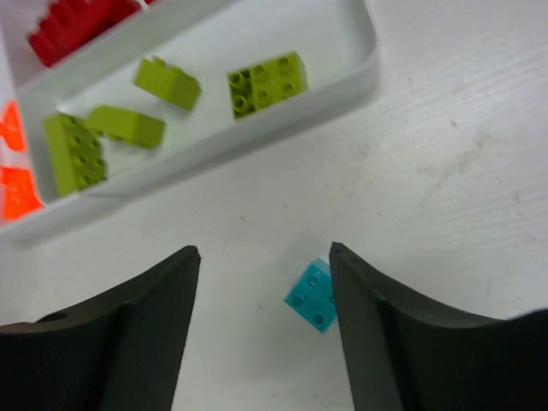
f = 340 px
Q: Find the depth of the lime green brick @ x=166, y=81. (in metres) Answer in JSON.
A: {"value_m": 0.219}
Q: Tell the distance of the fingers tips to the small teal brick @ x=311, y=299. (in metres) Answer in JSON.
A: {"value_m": 0.069}
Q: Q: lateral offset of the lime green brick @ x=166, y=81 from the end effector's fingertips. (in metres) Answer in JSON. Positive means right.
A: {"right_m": -0.065}
